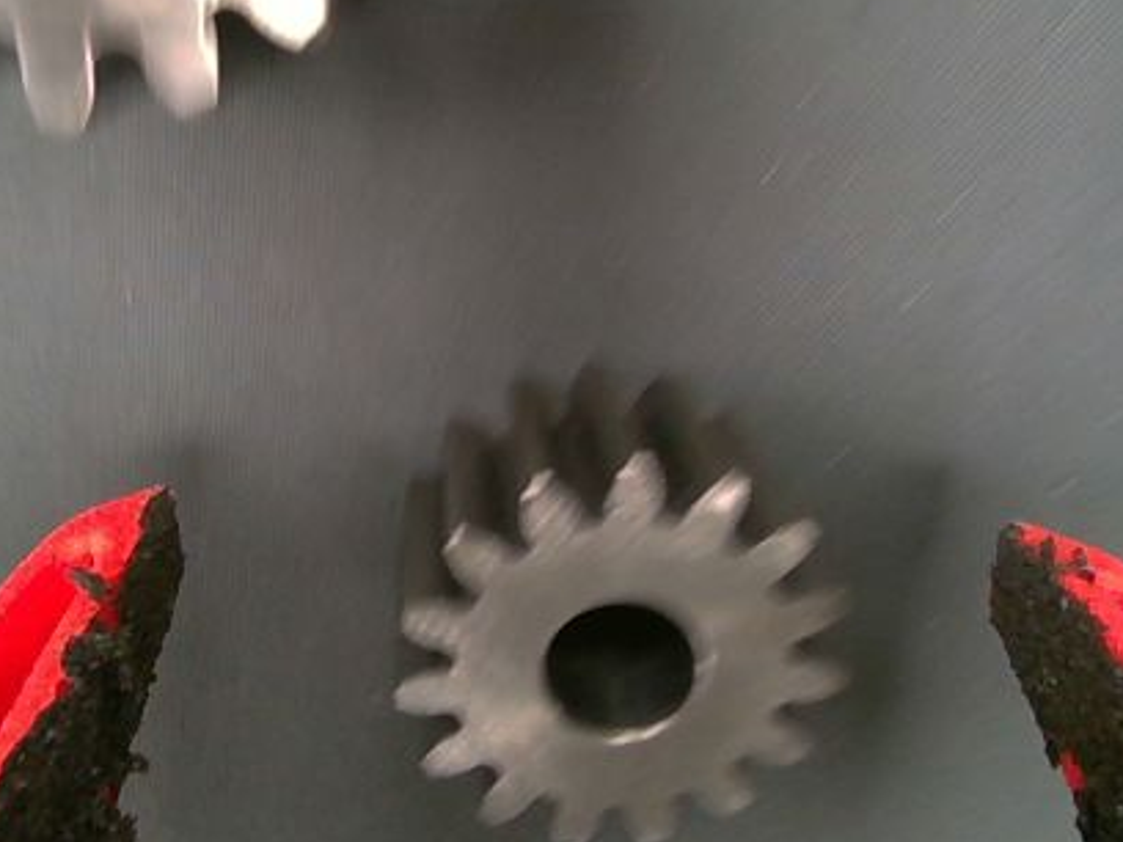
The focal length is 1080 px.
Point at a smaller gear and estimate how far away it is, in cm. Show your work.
Position in the image: (620, 664)
Opposite edges: (405, 598), (831, 621)
Span in pixels = √((831 − 405)² + (621 − 598)²) = 427 px
Physical span ≈ 4.0 cm
Depth = focal length × physical span ÷ span in pixels = 1080 × 4.0 ÷ 427 = 10.1 cm
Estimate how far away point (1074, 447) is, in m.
0.125
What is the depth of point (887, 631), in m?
0.131
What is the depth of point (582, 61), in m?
0.108
